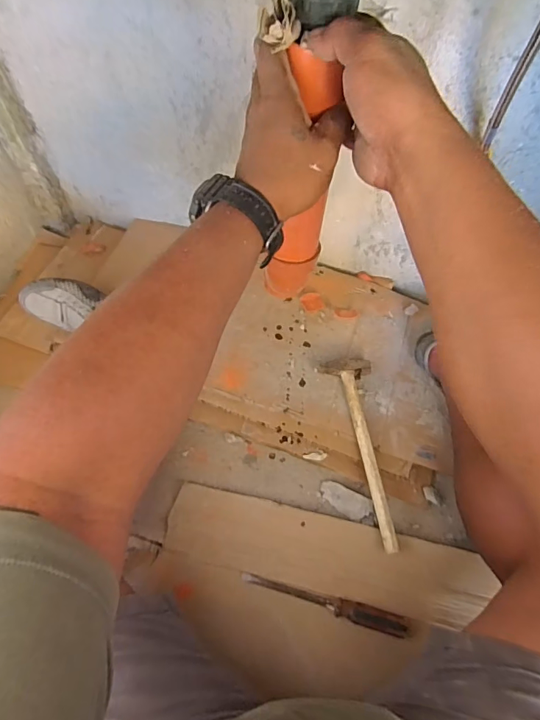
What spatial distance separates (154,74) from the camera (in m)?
0.69

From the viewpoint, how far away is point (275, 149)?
1.015ft

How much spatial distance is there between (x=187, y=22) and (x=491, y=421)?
0.69 m

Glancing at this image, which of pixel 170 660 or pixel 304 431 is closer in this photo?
pixel 170 660

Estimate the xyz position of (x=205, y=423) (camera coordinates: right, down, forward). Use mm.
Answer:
(-113, 111, 750)

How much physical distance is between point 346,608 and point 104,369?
54.3 cm

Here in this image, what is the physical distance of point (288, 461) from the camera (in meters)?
0.74

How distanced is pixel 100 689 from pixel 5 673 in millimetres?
51

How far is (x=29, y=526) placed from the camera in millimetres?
196

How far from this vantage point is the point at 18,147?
84.0cm

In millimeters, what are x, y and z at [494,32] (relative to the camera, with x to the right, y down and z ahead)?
(276, -404, 528)

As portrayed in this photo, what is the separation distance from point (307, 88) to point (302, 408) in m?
0.50

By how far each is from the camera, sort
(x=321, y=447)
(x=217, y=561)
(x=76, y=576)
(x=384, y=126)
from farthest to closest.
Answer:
(x=321, y=447), (x=217, y=561), (x=384, y=126), (x=76, y=576)

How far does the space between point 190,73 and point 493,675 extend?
878 mm

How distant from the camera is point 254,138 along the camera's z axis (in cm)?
31.8

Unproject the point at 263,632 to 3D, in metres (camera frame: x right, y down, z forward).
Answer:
(-0.009, 0.374, 0.589)

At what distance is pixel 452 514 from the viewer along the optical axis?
0.69 meters

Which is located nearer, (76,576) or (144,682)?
(76,576)

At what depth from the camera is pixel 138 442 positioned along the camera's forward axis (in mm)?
249

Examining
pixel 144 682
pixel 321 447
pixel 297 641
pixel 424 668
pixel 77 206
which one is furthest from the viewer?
pixel 77 206

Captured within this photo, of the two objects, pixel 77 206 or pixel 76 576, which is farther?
pixel 77 206

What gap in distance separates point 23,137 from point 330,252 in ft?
2.09

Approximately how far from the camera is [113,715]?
15.75 inches
